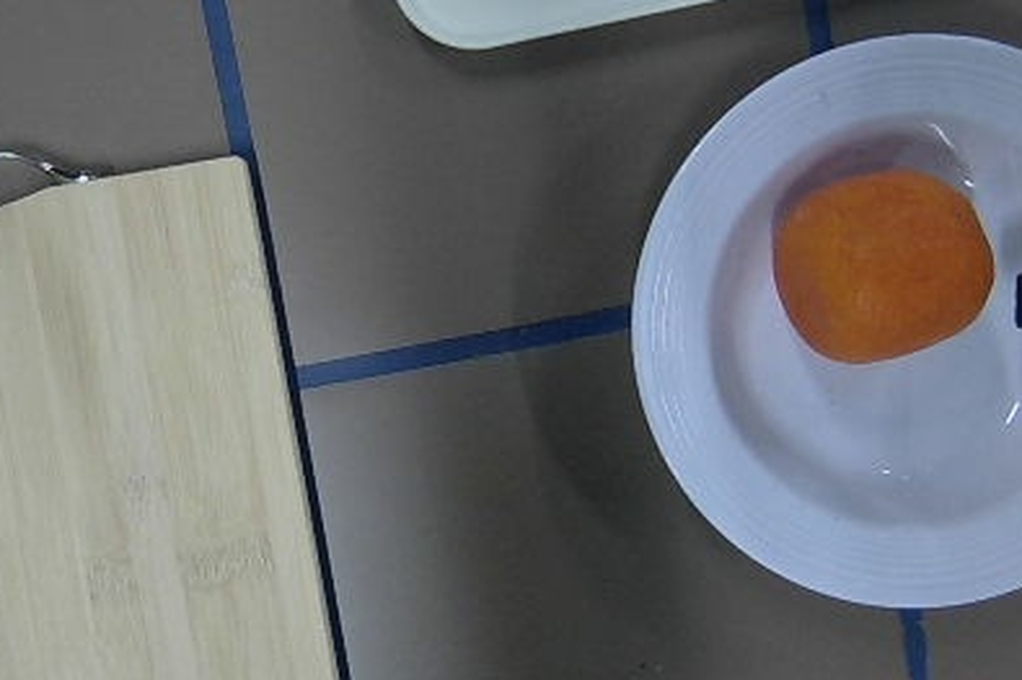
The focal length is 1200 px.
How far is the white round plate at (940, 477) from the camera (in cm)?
46.9
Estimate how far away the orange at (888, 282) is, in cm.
43.7
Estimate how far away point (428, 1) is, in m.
0.484
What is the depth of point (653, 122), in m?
0.492
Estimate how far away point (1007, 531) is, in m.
0.475
